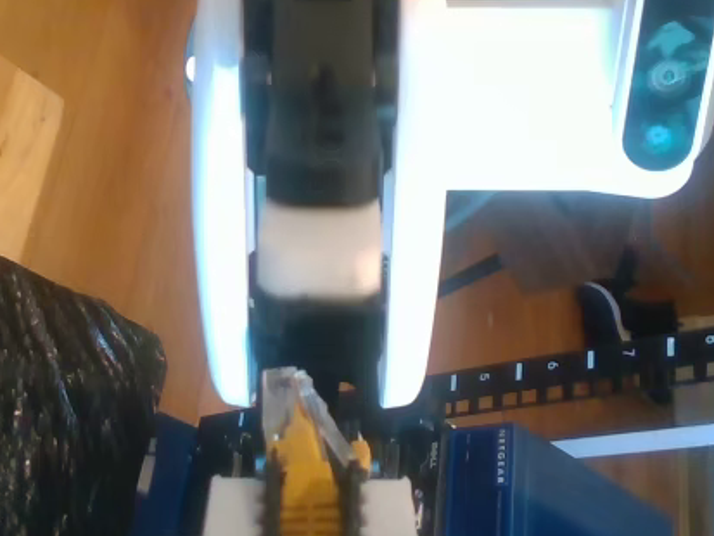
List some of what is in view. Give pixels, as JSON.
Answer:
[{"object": "plug", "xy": [305, 460]}]

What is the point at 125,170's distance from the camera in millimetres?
1944

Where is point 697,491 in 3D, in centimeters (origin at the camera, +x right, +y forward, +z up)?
(113.8, 358.7, -75.0)

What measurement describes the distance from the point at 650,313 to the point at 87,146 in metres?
1.776

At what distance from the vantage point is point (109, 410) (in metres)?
0.635

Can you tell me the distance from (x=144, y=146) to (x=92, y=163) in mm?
137

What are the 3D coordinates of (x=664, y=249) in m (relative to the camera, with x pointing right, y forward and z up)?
(0.808, 2.811, 0.048)

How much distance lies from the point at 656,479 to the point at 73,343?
3026 millimetres

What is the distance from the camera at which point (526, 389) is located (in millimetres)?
609

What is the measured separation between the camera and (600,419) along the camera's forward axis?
9.496 ft

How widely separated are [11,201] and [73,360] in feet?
0.558

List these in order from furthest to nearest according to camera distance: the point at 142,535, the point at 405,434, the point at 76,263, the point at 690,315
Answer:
the point at 690,315 > the point at 76,263 > the point at 142,535 > the point at 405,434

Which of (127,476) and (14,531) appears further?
(127,476)

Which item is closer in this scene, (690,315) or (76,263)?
(76,263)

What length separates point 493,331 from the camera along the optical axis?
105.24 inches

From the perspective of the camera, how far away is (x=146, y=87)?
2.031 m

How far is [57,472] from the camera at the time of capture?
60.0 cm

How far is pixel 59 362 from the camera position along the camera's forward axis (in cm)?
61.1
